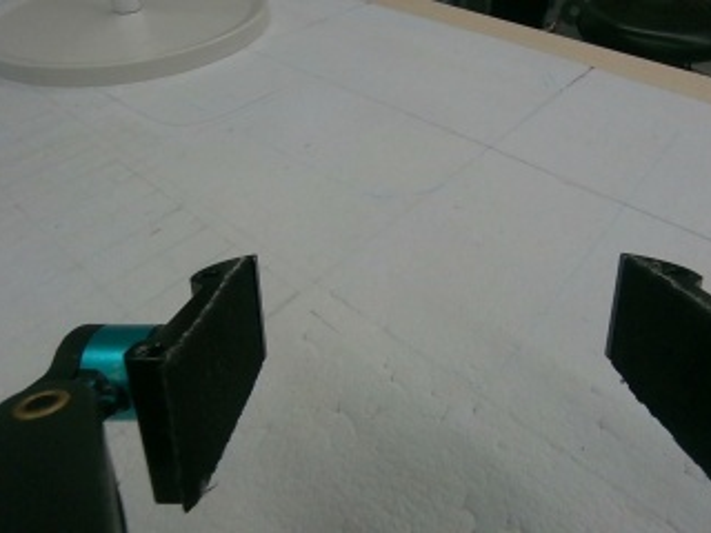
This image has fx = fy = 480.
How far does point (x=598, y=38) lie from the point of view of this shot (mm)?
Maybe 925 millimetres.
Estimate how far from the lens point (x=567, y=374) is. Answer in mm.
Roughly 150 millimetres from the viewpoint.
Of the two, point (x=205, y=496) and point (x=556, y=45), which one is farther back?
Farther: point (x=556, y=45)
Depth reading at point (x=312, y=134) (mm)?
That's 259 millimetres.
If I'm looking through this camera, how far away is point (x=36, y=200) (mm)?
Close to 227 millimetres.
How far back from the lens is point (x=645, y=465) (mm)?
Around 129 millimetres.
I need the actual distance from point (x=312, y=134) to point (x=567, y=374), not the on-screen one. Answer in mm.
Estimated: 176 millimetres.
